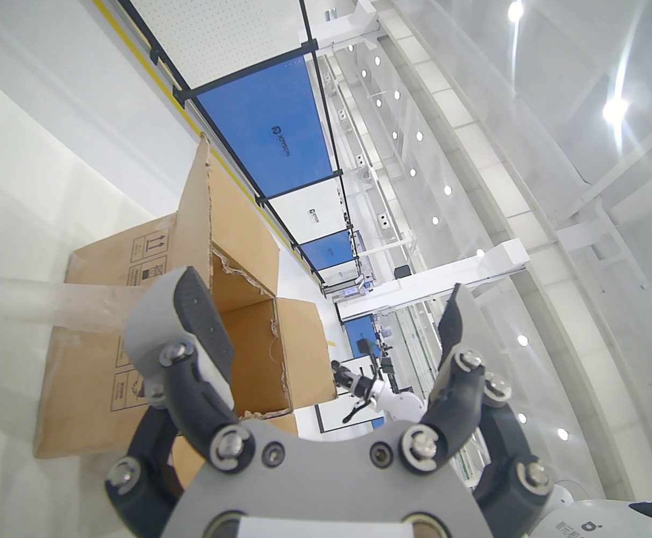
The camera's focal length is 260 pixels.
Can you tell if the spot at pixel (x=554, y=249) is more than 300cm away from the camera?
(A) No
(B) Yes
(B)
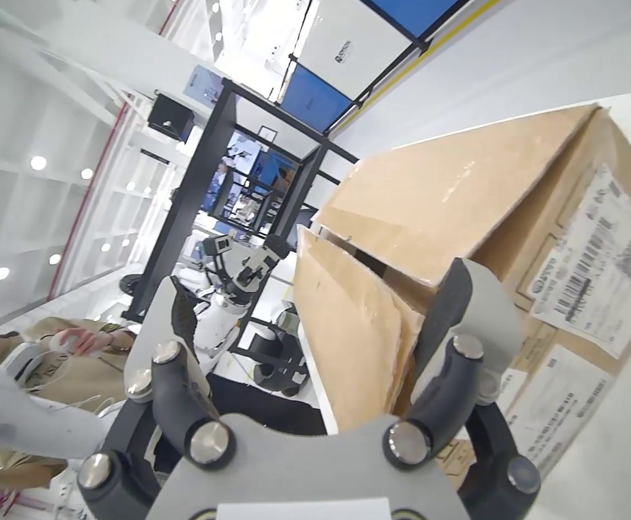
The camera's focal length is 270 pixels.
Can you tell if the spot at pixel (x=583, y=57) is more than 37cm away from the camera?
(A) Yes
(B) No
(A)
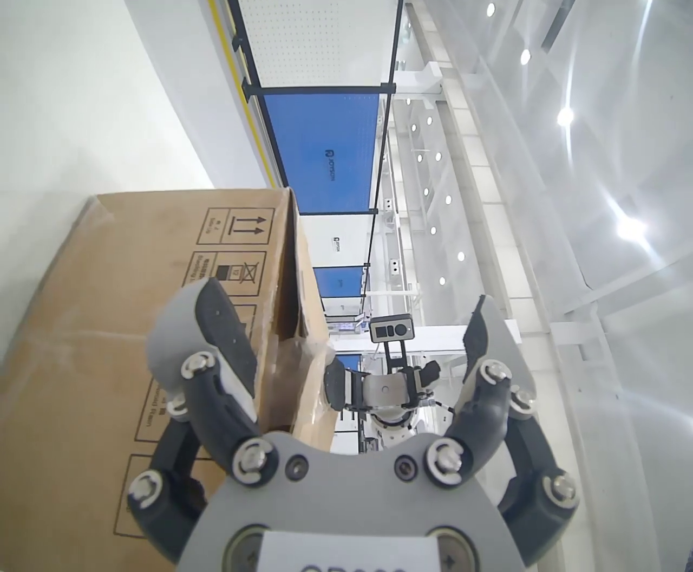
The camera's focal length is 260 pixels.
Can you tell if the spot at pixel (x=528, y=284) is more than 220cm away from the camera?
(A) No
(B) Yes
(B)
